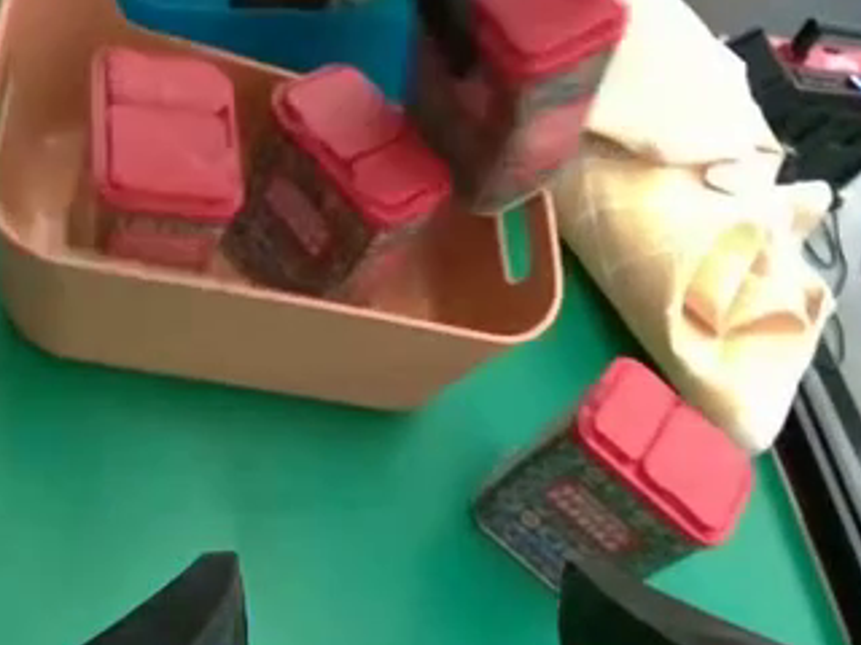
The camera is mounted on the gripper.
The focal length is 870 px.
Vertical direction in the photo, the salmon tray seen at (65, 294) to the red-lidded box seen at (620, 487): down.
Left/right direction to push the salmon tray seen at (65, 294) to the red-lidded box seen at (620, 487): right.
